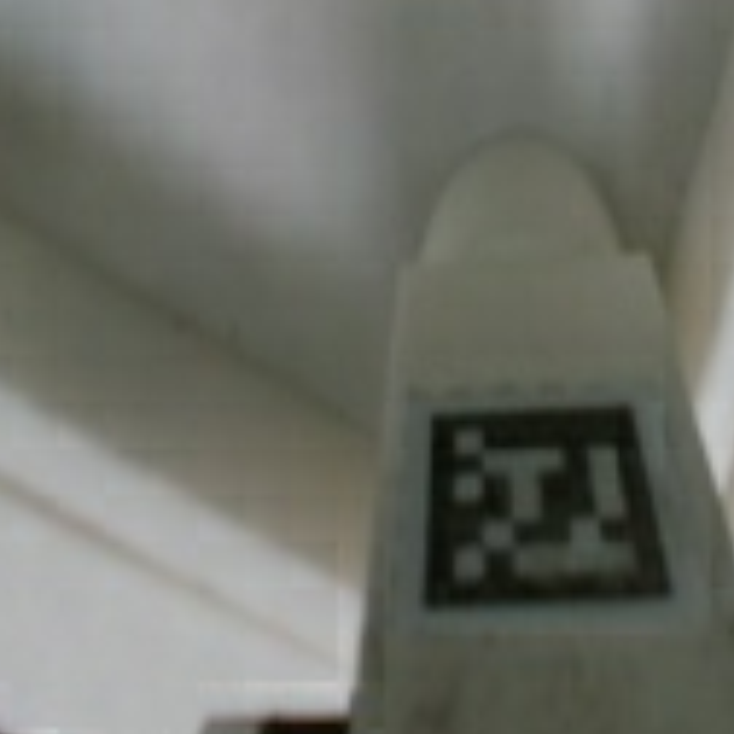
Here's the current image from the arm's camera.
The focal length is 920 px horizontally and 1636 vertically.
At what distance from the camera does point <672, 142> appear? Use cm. 12.9 cm
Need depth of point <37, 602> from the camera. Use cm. 12.6 cm
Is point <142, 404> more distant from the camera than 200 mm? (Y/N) N
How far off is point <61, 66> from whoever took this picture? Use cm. 13.7 cm
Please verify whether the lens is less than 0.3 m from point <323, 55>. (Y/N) Y
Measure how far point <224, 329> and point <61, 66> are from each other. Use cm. 3.1 cm
